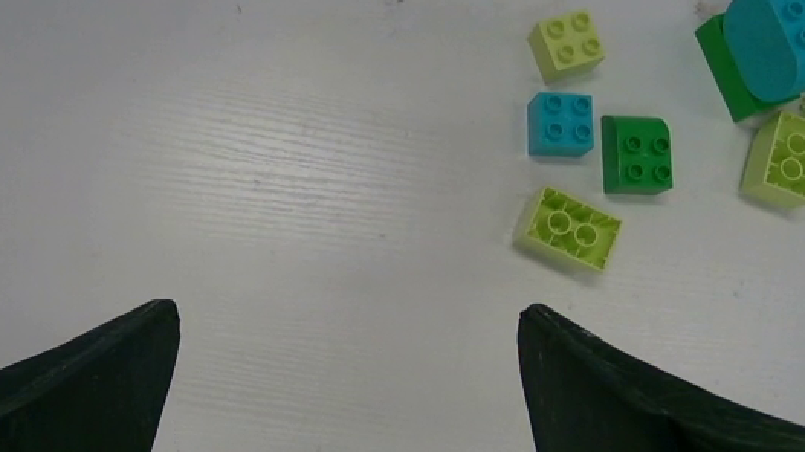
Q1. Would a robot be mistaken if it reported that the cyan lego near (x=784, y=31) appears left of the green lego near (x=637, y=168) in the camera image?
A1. yes

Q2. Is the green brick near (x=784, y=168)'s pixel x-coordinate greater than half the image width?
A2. yes

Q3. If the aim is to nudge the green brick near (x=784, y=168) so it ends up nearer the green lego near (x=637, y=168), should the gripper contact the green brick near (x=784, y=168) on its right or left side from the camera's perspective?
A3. right

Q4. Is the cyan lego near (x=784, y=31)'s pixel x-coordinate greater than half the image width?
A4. yes

